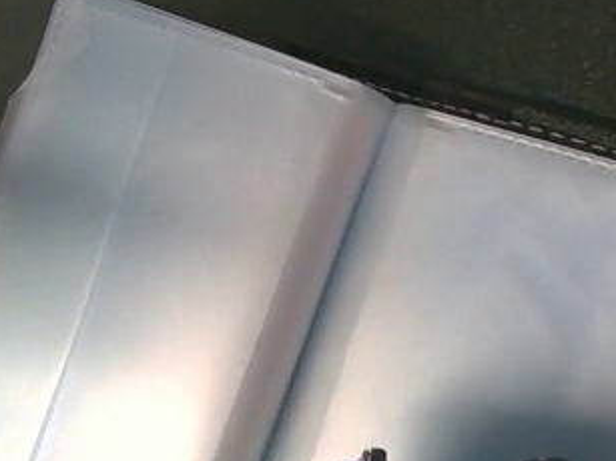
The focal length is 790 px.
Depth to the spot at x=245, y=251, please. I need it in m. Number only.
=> 0.110
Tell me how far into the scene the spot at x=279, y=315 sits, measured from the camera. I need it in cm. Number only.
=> 10.9
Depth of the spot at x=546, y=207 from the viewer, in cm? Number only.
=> 9.6
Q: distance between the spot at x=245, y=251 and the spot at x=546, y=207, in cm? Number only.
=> 4.1
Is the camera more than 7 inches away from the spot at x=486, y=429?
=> no
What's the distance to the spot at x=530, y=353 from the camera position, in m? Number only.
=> 0.095
